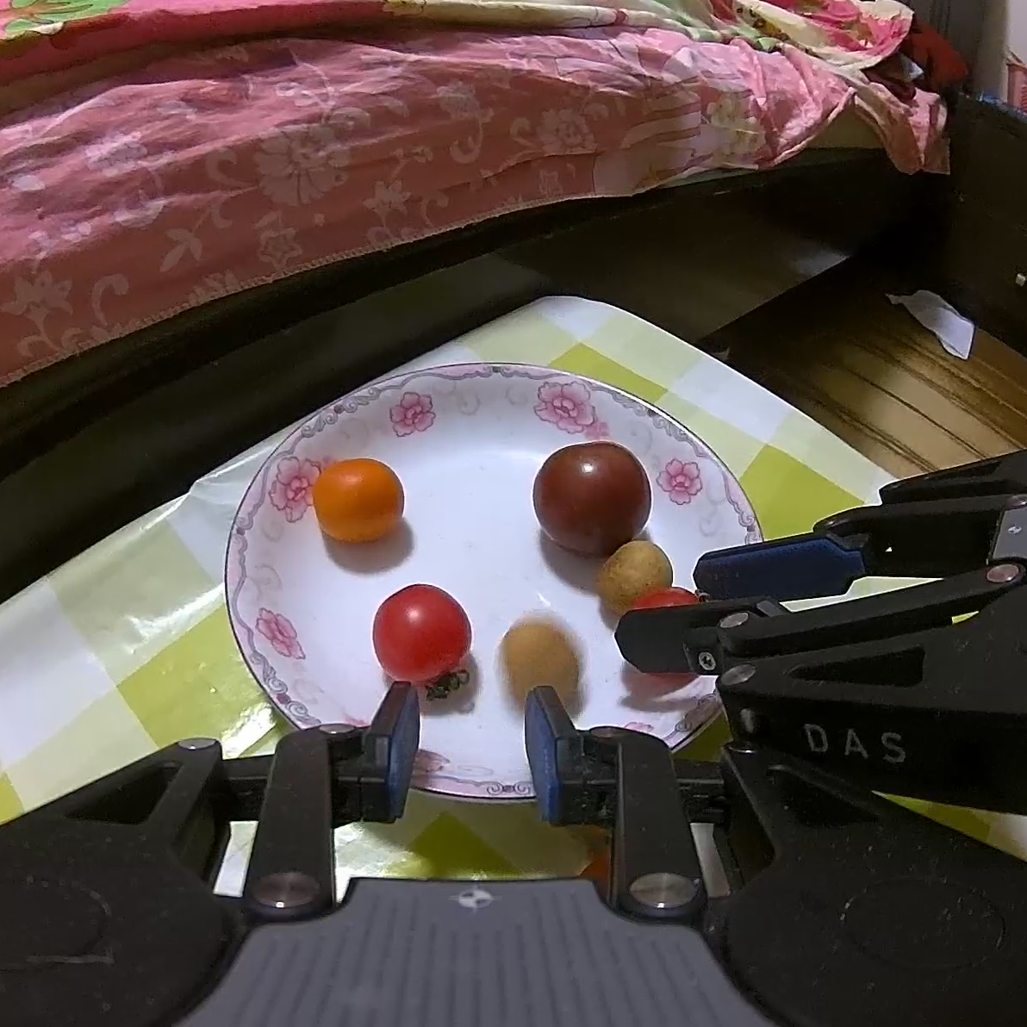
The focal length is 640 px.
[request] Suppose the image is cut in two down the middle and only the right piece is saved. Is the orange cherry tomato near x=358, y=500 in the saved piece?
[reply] no
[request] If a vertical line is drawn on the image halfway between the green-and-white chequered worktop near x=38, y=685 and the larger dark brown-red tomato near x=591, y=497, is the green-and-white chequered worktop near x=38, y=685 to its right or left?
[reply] left
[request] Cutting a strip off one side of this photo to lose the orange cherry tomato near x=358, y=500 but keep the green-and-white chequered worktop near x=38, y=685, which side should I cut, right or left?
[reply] right
